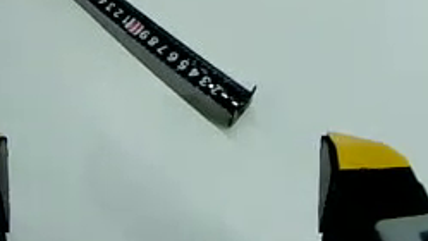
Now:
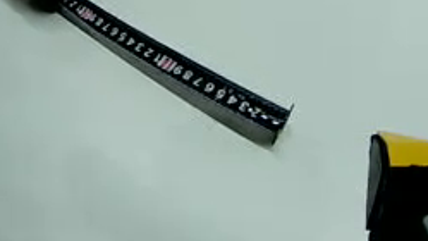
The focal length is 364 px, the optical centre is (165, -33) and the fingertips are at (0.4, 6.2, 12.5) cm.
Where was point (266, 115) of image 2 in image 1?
[226, 93]
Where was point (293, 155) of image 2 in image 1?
[252, 139]
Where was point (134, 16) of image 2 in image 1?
out of view
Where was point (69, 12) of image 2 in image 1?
out of view
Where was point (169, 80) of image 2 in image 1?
[133, 44]
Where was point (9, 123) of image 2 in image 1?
out of view
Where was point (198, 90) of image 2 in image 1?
[161, 58]
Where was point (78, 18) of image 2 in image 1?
out of view
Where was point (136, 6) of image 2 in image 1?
out of view
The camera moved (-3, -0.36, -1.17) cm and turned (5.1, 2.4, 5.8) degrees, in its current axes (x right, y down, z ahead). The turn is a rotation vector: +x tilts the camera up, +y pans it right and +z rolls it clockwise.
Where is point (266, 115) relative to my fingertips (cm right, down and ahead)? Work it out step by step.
Match in image 1: (226, 93)
Lens distortion: too large to triangulate
Estimated depth: about 23.1 cm
Right of the camera: about 7.0 cm
Down from the camera: about 10.2 cm
From the fingertips = (right, down, depth) - fingertips = (7.0, 10.2, 23.1) - (0.4, 6.2, 12.5) = (6.6, 4.0, 10.6) cm
Between the fingers? no
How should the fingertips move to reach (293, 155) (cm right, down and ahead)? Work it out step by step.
Match in image 1: (252, 139)
Lens distortion: too large to triangulate
Estimated depth: about 21.5 cm
Right of the camera: about 8.8 cm
Down from the camera: about 12.9 cm
From the fingertips = (right, down, depth) - fingertips = (8.8, 12.9, 21.5) - (0.4, 6.2, 12.5) = (8.4, 6.7, 9.0) cm
Between the fingers? no
